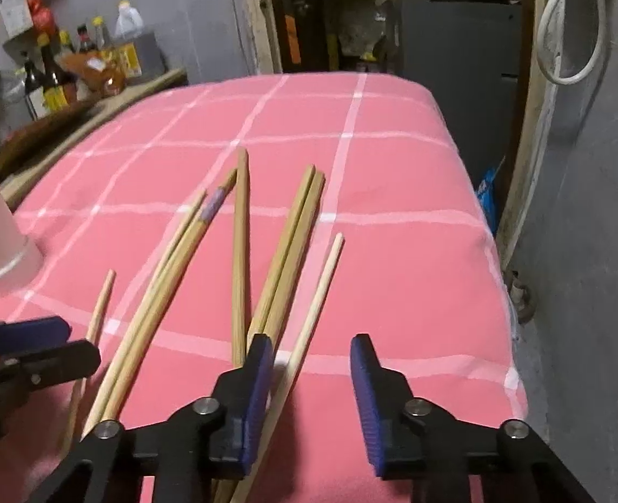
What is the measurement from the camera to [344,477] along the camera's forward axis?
0.315 feet

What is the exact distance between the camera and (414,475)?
2.40 inches

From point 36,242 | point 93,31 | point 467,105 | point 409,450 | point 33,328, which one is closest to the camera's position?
point 409,450

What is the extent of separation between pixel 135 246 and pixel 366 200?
0.534 feet

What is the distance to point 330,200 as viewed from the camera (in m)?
0.220

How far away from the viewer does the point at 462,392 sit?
112 millimetres

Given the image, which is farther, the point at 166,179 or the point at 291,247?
the point at 166,179

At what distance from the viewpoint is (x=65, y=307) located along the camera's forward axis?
0.578 feet

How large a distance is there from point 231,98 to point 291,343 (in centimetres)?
34.2

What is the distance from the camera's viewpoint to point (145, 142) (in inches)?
12.94

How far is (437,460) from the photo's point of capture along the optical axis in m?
0.057

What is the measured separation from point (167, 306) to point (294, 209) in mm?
98

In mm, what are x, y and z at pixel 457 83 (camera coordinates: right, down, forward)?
(512, -581, 959)

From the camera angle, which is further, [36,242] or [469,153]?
[469,153]

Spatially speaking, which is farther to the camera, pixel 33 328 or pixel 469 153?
pixel 469 153

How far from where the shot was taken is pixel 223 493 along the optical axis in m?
0.093

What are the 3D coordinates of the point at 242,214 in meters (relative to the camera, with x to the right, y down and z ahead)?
(-0.043, -0.024, 0.213)

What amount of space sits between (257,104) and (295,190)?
18.4 centimetres

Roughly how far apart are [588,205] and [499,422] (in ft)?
2.617

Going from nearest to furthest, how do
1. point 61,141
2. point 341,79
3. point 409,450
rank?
point 409,450 < point 341,79 < point 61,141

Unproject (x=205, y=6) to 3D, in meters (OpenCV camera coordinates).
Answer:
(-0.258, -0.614, 0.638)

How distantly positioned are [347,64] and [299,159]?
5.883 feet

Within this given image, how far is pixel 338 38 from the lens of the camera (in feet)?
5.443
